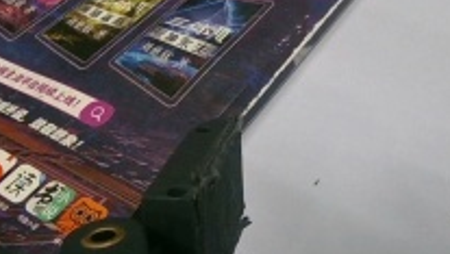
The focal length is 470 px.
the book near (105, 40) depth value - 0.216 m.
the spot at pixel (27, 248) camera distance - 0.151 m.
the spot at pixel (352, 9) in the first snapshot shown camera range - 0.208 m.
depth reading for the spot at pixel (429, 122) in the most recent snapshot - 0.157 m.
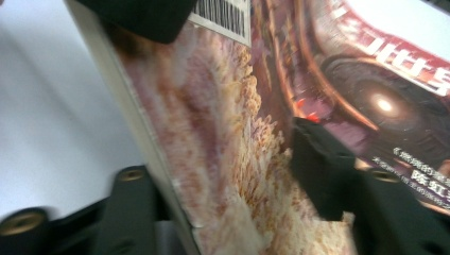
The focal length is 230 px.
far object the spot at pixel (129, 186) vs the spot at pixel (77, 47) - The spot at pixel (77, 47).
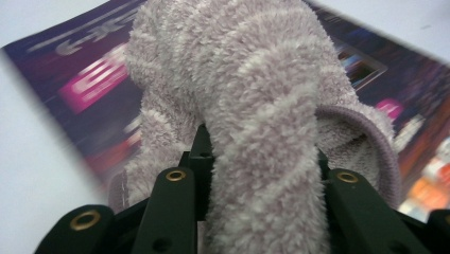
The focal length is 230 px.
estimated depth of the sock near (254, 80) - 0.067 m.
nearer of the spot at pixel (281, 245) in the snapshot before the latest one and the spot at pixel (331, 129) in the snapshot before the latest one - The spot at pixel (281, 245) in the snapshot before the latest one.
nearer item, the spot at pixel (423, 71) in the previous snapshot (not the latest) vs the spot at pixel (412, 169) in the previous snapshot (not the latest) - The spot at pixel (412, 169) in the previous snapshot (not the latest).
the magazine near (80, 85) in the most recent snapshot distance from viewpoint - 0.153 m.
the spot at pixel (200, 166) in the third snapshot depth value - 0.074 m.
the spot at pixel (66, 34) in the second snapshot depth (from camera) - 0.139 m.
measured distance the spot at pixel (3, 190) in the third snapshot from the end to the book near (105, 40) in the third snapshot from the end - 0.077 m.
